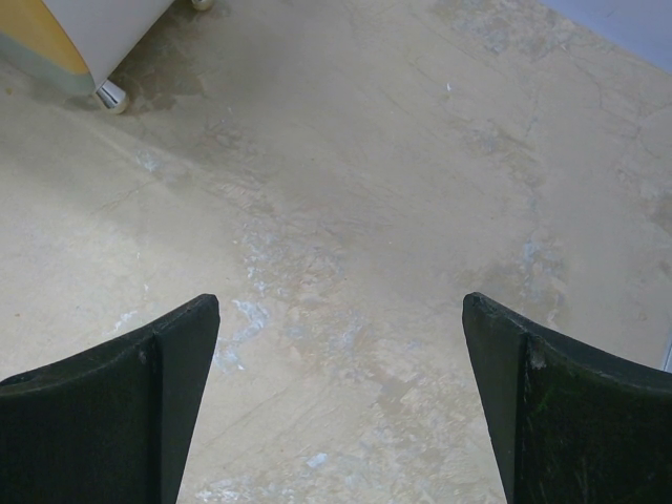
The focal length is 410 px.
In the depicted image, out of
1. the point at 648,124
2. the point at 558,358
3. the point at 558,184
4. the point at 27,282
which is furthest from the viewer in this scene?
the point at 648,124

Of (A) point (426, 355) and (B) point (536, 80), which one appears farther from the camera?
(B) point (536, 80)

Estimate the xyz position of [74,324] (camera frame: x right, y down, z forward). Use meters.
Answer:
(-0.210, 0.053, 0.319)

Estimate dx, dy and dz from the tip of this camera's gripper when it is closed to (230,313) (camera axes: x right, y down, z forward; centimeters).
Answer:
(-9.0, 2.9, 18.5)

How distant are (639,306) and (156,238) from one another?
0.437 m

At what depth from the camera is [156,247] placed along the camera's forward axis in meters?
0.337

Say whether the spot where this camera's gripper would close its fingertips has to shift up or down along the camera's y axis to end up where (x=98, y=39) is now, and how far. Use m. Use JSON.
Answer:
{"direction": "up", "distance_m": 0.148}

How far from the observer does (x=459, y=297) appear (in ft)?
1.182

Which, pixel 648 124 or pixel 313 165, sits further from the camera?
pixel 648 124

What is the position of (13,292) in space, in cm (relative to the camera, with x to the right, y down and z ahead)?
(-25.7, 2.7, 31.7)

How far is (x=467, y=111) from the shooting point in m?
0.395

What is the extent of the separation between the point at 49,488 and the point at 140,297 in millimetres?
283

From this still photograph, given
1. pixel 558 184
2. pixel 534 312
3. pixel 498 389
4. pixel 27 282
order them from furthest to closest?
1. pixel 558 184
2. pixel 534 312
3. pixel 27 282
4. pixel 498 389

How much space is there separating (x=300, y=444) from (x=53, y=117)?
34.1cm

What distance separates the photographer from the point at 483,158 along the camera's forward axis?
38.8 cm

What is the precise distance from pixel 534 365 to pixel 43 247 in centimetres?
36.8

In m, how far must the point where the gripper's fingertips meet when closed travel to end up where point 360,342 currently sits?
0.202

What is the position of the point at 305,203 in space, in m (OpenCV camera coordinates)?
(-0.033, -0.047, 0.359)

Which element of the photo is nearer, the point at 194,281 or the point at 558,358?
the point at 558,358

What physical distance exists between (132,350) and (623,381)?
98 mm

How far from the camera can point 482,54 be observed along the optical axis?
0.409 metres

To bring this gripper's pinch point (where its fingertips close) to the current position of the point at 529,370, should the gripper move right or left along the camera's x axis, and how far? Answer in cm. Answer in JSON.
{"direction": "right", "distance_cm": 4.5}

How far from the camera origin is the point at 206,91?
36.6 cm

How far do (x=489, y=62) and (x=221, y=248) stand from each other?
1.041 feet

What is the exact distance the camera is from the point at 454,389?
0.345 meters

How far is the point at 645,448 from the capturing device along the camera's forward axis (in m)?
0.061

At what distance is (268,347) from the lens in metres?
0.333
